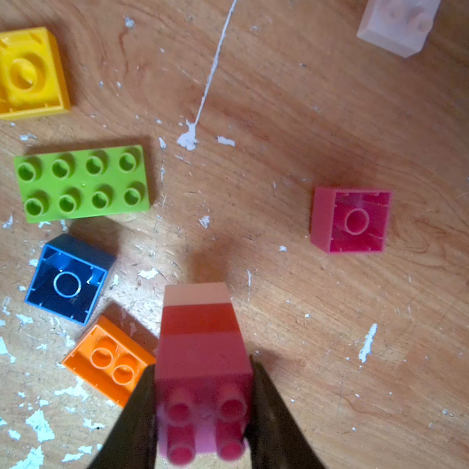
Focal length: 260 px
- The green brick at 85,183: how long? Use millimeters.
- 64 mm
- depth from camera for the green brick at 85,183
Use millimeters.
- 135 mm
